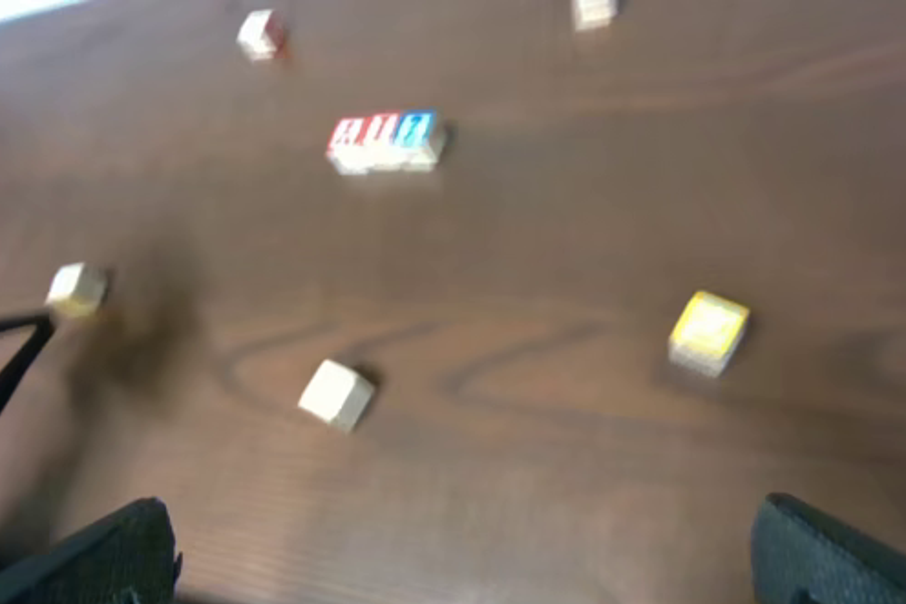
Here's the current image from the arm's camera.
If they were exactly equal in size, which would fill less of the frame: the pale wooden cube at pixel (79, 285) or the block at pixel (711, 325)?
the pale wooden cube

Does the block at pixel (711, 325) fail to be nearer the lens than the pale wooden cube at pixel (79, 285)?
no

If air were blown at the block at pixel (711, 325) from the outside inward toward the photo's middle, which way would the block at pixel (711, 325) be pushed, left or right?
left

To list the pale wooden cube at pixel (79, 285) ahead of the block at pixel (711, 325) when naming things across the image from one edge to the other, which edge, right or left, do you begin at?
left

